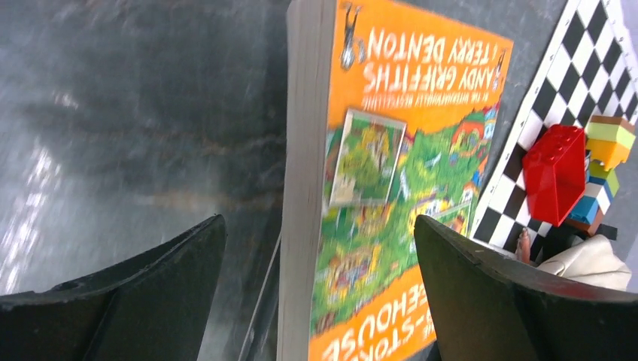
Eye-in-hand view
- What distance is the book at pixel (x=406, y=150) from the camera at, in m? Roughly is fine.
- Somewhere near 0.15 m.
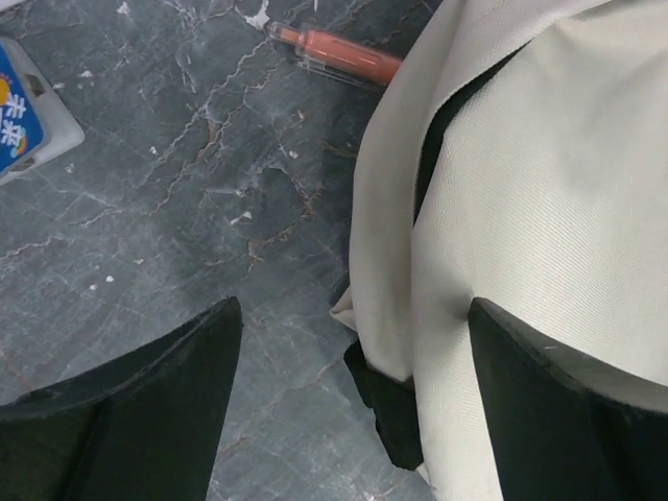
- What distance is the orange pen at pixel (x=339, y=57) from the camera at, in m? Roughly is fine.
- Somewhere near 0.17 m.
